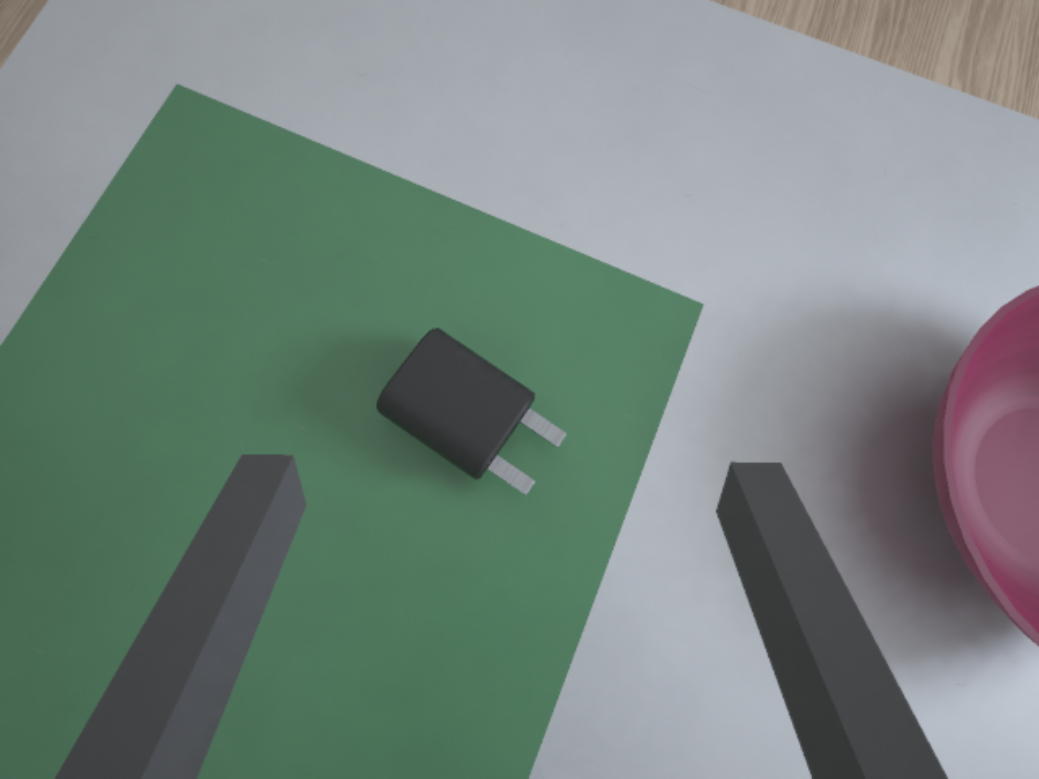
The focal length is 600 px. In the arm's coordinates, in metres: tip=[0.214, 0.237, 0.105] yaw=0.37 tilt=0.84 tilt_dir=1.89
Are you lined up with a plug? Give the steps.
Plug: pixel (463, 408)
Where the gripper would land if it went straight down: (498, 500)
Gap right in the picture ≈ -0.014 m
Gap up in the picture ≈ 0.032 m
Picture right, in the arm's axes = (cos(yaw), sin(yaw)) = (cos(0.37), sin(0.37)) = (0.932, 0.362)
Picture up, in the arm's axes = (-sin(yaw), cos(yaw)) = (-0.362, 0.932)
Move = gap right · picture right + gap up · picture up = -0.014 · (0.932, 0.362) + 0.032 · (-0.362, 0.932) = (-0.025, 0.025) m
Goal = tip + move = (0.214, 0.237) + (-0.025, 0.025) = (0.189, 0.262) m
Distance to move = √((-0.025)² + 0.025²) = 0.035 m
Lined up (within 0.02 m)? 0.035 ≥ 0.02, so no
